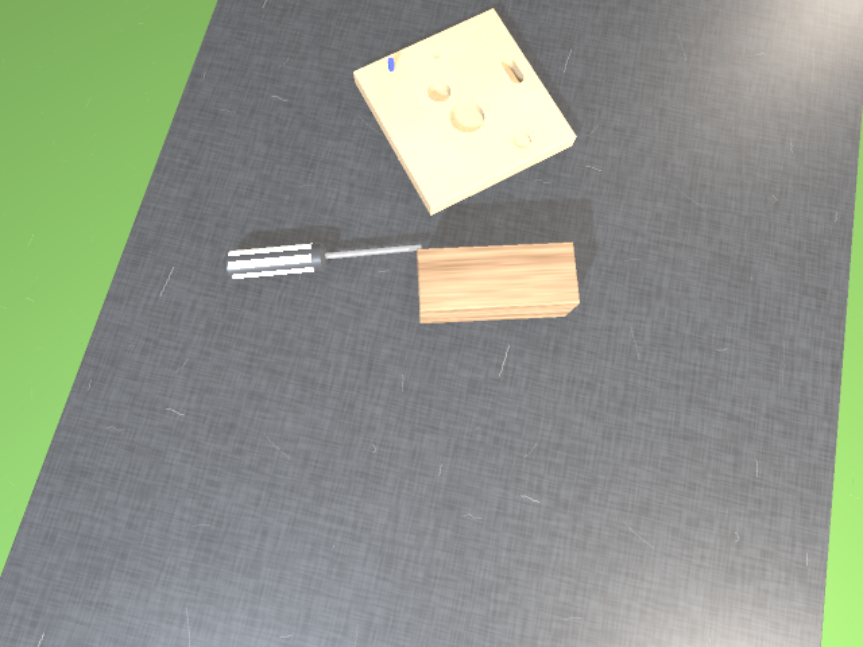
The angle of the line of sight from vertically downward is 12°.
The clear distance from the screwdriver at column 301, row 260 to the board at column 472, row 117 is 3.1 centimetres.
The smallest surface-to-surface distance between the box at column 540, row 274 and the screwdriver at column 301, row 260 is 1.0 centimetres.
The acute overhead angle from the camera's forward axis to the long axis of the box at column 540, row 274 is 83°.
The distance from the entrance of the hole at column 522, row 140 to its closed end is 0.3 centimetres.
